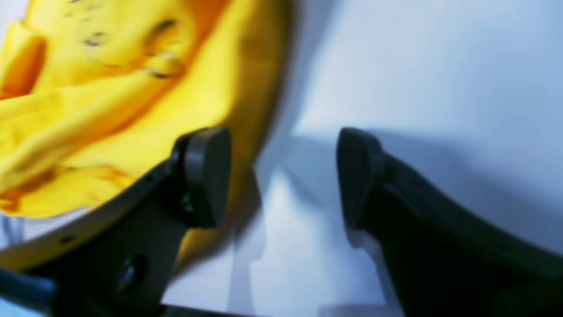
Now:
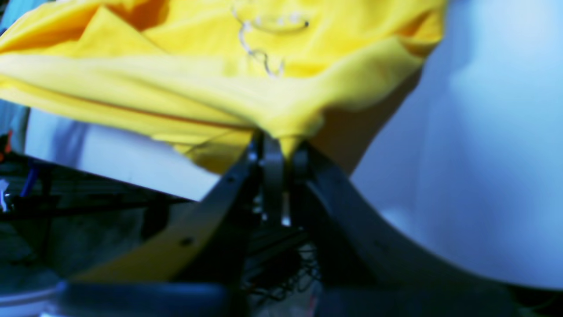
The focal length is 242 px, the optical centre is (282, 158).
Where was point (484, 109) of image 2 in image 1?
[382, 134]
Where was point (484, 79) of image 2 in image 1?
[372, 95]
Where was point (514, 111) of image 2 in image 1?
[418, 130]
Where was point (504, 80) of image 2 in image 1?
[395, 92]
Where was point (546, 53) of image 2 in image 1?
[436, 43]
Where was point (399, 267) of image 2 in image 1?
on the gripper
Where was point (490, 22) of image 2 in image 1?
[359, 19]
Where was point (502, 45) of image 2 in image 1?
[381, 46]
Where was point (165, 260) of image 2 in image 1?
on the gripper
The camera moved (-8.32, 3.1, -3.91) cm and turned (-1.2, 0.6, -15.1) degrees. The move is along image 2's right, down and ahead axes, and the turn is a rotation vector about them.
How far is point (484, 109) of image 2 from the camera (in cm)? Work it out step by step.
In image 1: (382, 134)
Lens distortion: small
Corrected for the turn = (382, 134) rotated by (1.2, -0.6, 15.1) degrees = (383, 156)
Shift in x = 383 - 484 = -101 px
Pixels from centre = 383 - 282 = 101 px
Depth = (focal length * move right - pixels from centre * move ahead) / shift = (242 * (-8.32) - 101 * (-3.91)) / (-101) = (-2013.44 - (-394.91)) / (-101) = -1618.53 / (-101) = 16.0 cm
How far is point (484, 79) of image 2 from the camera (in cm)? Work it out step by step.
In image 1: (372, 95)
Lens distortion: small
Corrected for the turn = (372, 95) rotated by (1.2, -0.6, 15.1) degrees = (384, 115)
Shift in x = 384 - 484 = -100 px
Pixels from centre = 384 - 282 = 102 px
Depth = (focal length * move right - pixels from centre * move ahead) / shift = (242 * (-8.32) - 102 * (-3.91)) / (-100) = (-2013.44 - (-398.82)) / (-100) = -1614.62 / (-100) = 16.1 cm
